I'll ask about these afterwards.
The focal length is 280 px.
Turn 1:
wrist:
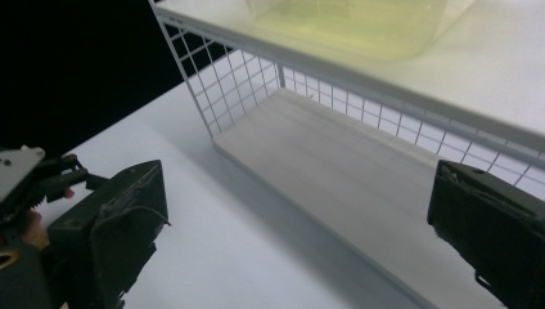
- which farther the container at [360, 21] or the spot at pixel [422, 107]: container at [360, 21]
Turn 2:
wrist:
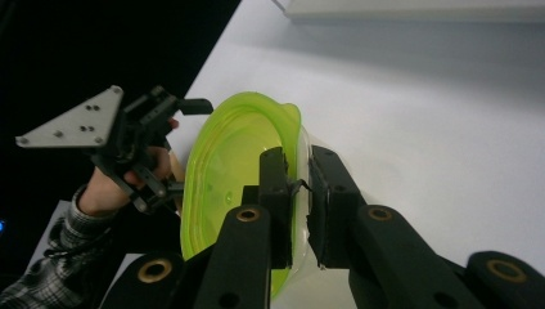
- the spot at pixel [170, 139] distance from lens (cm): 48.5
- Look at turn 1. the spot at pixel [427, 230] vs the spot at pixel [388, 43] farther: spot at pixel [427, 230]
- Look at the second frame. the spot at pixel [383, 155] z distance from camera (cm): 18.9
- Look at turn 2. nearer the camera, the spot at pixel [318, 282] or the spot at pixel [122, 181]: spot at pixel [318, 282]
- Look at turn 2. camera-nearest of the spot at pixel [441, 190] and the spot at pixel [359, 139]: spot at pixel [441, 190]
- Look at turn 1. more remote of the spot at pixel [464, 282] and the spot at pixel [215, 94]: spot at pixel [215, 94]
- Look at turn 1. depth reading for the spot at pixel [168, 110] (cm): 50.8
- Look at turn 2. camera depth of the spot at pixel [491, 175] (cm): 14.1
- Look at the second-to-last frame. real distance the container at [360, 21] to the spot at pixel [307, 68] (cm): 3.7
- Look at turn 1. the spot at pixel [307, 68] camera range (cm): 16.5
